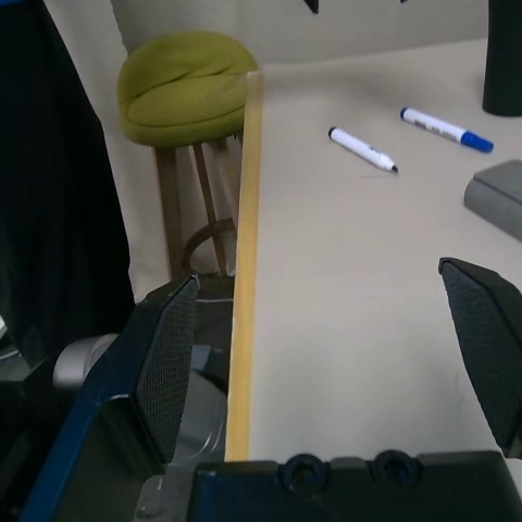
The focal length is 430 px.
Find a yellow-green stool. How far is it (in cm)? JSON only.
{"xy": [182, 84], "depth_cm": 99.6}
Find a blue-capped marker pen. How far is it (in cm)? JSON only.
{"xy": [414, 116], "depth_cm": 49.1}
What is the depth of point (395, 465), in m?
0.061
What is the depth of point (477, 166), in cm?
40.3
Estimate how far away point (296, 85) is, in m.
0.667
